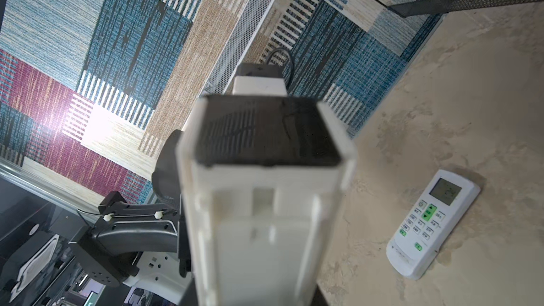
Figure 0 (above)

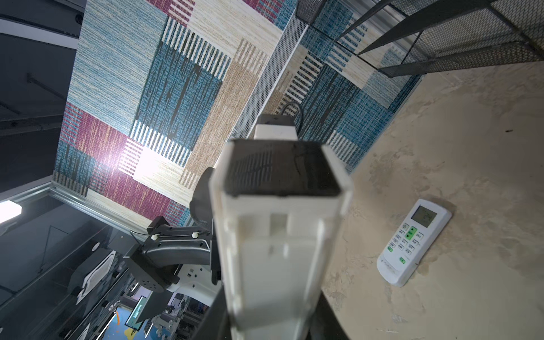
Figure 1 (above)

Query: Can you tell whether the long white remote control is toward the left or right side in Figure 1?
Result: right
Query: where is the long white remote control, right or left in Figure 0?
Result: right
